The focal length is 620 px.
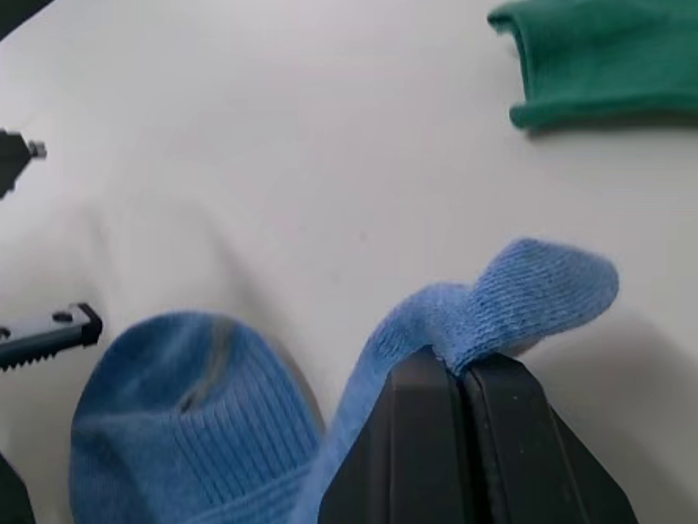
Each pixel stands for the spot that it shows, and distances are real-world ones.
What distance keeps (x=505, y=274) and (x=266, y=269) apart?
0.14 m

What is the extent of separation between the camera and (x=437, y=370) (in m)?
0.08

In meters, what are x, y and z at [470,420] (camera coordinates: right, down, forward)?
(0.014, 0.019, 0.071)

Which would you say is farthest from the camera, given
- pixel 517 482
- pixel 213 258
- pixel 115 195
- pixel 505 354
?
pixel 115 195

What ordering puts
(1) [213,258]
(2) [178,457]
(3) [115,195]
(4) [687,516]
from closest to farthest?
1. (4) [687,516]
2. (2) [178,457]
3. (1) [213,258]
4. (3) [115,195]

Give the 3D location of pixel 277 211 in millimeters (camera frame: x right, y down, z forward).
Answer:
(-27, -19, 238)

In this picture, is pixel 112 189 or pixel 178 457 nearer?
pixel 178 457

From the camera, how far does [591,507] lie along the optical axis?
59 mm

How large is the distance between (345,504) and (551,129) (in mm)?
163

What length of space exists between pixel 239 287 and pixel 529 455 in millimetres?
170

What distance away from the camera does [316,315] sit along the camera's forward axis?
19.6 centimetres

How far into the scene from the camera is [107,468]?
19.0 cm

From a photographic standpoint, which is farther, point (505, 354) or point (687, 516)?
point (687, 516)

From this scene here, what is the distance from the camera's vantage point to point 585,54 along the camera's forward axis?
196 millimetres

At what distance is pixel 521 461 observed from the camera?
0.06m

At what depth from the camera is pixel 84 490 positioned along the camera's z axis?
7.44 inches

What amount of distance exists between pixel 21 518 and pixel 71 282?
6.20 inches

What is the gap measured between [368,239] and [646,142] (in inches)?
3.54

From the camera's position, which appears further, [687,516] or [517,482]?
[687,516]

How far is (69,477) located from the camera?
19.6 centimetres

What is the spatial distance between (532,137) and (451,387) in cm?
14.4

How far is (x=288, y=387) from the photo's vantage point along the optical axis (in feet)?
0.56

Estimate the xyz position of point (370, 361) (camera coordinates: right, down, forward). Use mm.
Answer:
(4, 20, 124)
